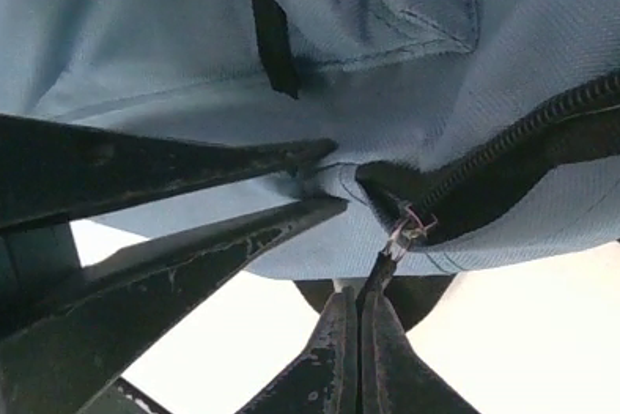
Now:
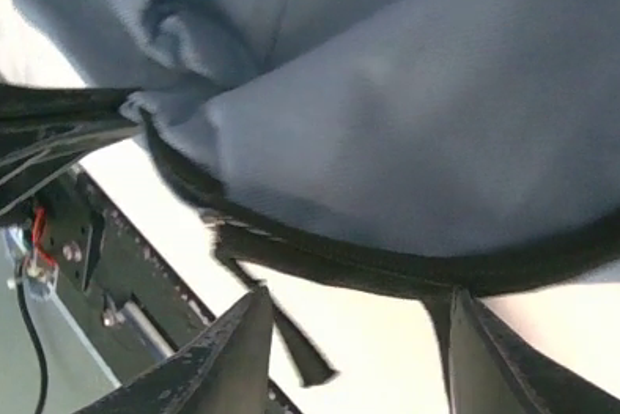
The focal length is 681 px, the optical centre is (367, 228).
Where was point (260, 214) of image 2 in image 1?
moved
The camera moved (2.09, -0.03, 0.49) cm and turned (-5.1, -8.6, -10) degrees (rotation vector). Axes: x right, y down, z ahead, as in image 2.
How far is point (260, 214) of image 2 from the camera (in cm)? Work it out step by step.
Same point in image 1: it moved, so can't triangulate
Depth by eye ~ 18.9 cm
